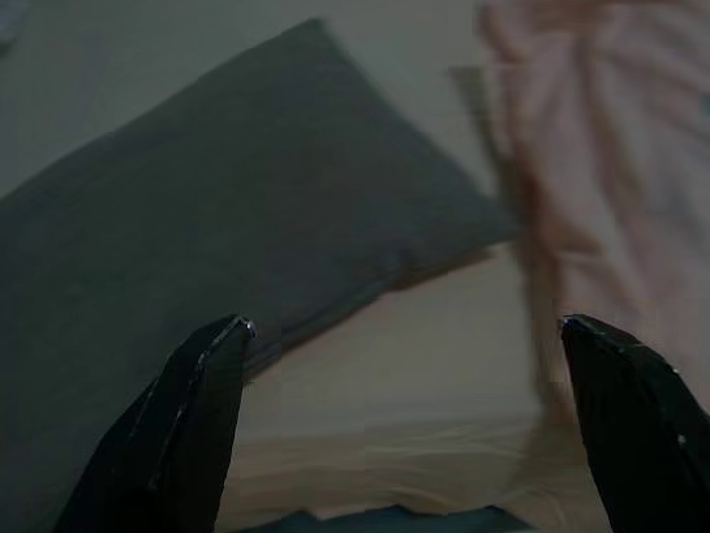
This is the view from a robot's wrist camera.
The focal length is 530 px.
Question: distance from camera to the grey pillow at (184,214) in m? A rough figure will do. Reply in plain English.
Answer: Along the camera's viewing axis, the grey pillow at (184,214) is 0.36 m out.

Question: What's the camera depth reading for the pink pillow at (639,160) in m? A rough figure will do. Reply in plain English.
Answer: The pink pillow at (639,160) lies at roughly 0.37 m from the camera.

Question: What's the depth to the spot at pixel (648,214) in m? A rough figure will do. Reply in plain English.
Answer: Seen from the camera, the spot at pixel (648,214) lies at a depth of 0.35 m.

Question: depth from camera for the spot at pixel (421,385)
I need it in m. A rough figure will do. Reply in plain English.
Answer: From the lens, the spot at pixel (421,385) is about 0.39 m away.

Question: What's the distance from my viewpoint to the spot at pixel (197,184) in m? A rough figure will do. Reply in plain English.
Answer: The spot at pixel (197,184) appears at a camera distance of 0.38 m.

